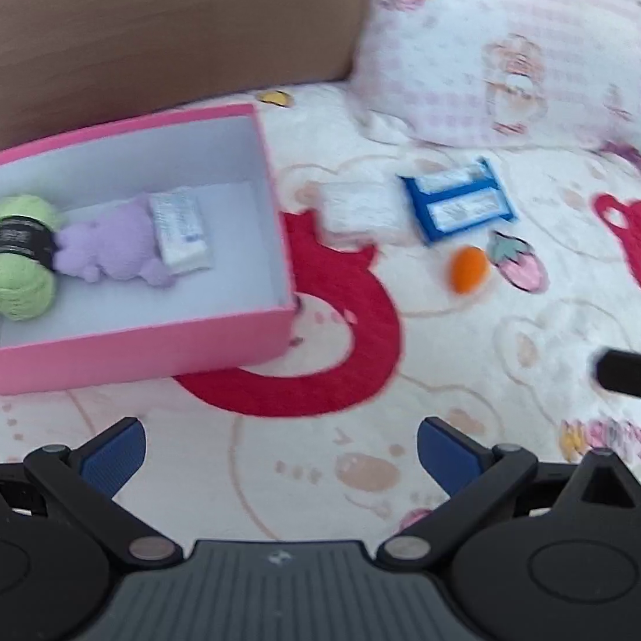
<question>Could you check which is nearer to the camera, the small white packet at (177, 223) or the cartoon-print blanket at (300, 446)?</question>
<answer>the cartoon-print blanket</answer>
<question>From this photo, how wide is the small white packet at (177, 223)? Report lengths in cm.</question>
<answer>4.5 cm</answer>
<question>What's the distance to the orange egg-shaped sponge at (468, 265) from the camera position? Report lengths in cm.</question>
<answer>39.8 cm</answer>
